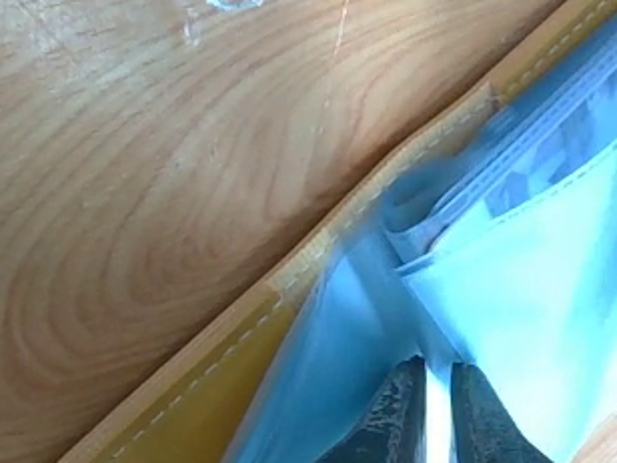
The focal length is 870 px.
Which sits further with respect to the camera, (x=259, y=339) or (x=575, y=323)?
(x=575, y=323)

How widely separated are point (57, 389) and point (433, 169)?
0.191ft

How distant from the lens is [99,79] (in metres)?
0.094

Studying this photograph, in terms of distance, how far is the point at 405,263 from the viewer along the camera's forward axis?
0.408 feet

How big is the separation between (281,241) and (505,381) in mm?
53

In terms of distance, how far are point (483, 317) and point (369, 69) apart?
0.148 feet

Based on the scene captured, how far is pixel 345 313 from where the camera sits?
4.92 inches

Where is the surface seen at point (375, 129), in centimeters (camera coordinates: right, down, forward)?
(1.0, -1.4, 12.2)

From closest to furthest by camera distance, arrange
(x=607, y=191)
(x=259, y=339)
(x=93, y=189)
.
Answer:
(x=93, y=189) → (x=259, y=339) → (x=607, y=191)

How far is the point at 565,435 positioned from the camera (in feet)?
0.567

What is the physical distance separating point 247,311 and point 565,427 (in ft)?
0.281

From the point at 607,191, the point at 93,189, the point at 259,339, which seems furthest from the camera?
the point at 607,191

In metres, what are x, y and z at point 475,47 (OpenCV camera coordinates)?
(0.025, -0.027, 0.127)

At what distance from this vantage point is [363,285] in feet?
0.411

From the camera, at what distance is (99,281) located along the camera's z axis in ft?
0.347

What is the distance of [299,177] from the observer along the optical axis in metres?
0.118

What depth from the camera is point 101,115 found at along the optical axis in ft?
0.316

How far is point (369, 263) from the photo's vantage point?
12.5 cm

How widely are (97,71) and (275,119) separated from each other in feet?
0.080

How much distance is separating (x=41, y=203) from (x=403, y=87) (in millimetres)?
51

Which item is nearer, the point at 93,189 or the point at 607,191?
the point at 93,189

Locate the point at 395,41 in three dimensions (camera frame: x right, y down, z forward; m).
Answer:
(0.012, -0.025, 0.117)
